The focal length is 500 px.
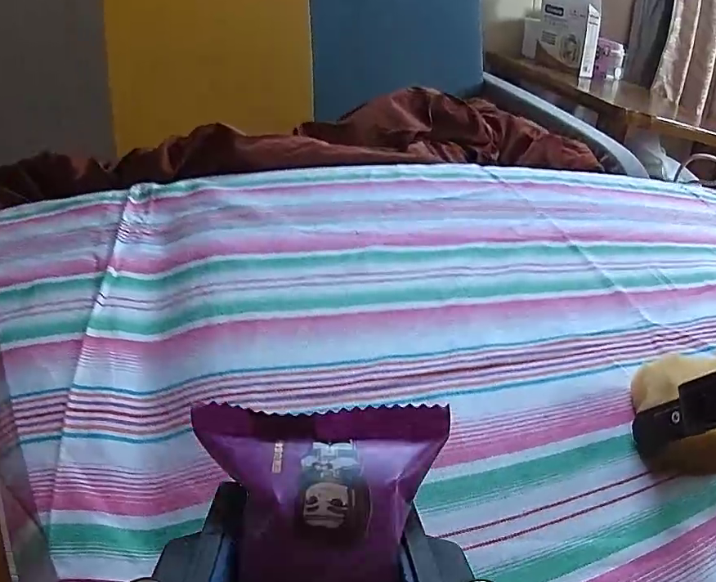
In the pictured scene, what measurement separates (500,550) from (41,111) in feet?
3.254

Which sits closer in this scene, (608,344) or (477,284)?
(608,344)

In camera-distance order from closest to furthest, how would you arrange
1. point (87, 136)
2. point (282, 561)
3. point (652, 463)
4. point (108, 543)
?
point (282, 561) → point (108, 543) → point (652, 463) → point (87, 136)

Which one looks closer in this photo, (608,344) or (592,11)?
(608,344)

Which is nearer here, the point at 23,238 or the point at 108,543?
the point at 108,543

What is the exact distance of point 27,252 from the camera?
32.7cm

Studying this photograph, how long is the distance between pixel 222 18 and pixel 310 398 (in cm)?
83.8

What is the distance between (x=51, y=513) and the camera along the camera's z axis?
161 mm

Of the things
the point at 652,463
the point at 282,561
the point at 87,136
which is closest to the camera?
the point at 282,561

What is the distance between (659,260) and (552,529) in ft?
1.059

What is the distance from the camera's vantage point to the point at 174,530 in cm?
16.9

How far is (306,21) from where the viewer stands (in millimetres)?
858

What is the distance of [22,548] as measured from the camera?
0.111m

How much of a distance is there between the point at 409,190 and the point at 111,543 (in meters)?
0.367

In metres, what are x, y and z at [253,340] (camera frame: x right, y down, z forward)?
(-0.055, 0.026, 0.260)

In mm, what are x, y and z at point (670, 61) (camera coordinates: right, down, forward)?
(1032, -789, 1295)

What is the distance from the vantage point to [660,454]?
0.706ft

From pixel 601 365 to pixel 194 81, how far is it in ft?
2.759

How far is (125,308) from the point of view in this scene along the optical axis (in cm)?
28.1

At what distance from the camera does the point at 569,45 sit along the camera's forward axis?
3.741ft

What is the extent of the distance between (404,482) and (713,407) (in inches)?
5.60

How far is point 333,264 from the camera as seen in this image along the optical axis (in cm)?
32.9

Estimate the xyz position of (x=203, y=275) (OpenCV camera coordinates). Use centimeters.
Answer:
(-9.7, -1.1, 30.7)
